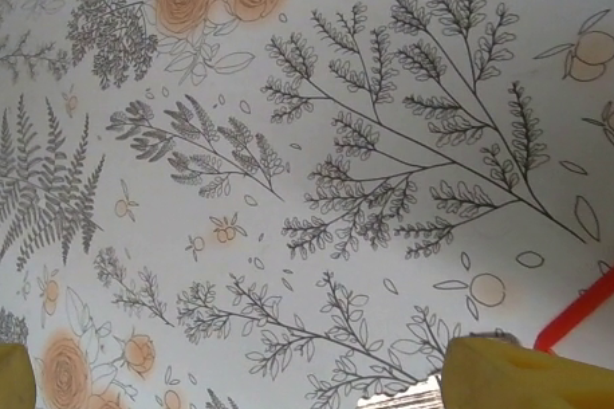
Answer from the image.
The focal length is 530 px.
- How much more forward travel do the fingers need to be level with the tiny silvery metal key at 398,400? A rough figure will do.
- 4 cm in the pointing direction.
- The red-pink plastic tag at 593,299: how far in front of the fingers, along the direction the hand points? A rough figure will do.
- Looks like 3 cm.
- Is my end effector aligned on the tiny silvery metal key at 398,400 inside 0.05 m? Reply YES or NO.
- NO
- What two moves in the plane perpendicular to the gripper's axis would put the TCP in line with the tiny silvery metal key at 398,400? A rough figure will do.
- The gripper should go 5 cm right and 6 cm down.
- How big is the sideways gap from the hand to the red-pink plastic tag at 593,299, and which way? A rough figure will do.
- Around 9 cm right.
